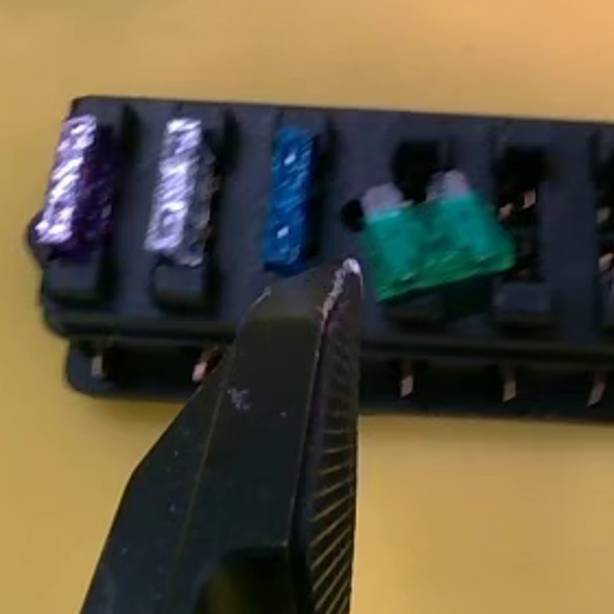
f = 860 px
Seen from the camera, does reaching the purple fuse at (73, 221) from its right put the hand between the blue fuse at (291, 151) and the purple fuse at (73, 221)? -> yes
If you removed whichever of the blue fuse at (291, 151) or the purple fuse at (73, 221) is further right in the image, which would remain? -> the purple fuse
